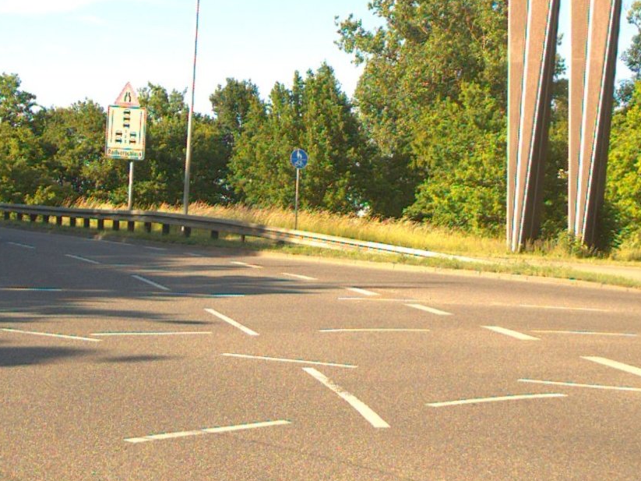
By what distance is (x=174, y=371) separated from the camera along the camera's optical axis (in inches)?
457

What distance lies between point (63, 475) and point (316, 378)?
4.51m

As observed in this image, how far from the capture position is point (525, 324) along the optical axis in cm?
1750

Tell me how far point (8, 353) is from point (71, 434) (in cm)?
432

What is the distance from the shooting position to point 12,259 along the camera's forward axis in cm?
2697

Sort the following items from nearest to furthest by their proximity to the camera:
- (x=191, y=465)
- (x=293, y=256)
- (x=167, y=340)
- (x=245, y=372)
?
1. (x=191, y=465)
2. (x=245, y=372)
3. (x=167, y=340)
4. (x=293, y=256)

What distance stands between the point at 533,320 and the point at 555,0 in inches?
982

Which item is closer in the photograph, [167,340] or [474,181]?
[167,340]

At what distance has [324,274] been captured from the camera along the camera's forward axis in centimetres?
2567

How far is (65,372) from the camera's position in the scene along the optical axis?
1122 cm

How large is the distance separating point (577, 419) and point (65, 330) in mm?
6777

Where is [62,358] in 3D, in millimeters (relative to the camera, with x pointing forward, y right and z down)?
(12074, -2500, 1086)

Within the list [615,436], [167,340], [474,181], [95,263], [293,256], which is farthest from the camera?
[474,181]

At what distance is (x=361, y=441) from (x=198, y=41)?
29855mm

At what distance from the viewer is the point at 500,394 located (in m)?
10.8

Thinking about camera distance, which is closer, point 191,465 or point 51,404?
point 191,465

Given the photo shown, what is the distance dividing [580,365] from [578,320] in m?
5.46

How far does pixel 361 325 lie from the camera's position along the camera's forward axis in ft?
53.6

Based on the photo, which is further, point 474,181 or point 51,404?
point 474,181

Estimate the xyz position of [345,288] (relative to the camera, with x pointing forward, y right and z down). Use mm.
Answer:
(22357, 425, 805)

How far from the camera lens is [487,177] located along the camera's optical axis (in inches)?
3062

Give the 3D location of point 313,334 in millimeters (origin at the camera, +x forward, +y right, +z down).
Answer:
(15263, -91, 1076)

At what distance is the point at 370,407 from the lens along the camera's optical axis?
980cm
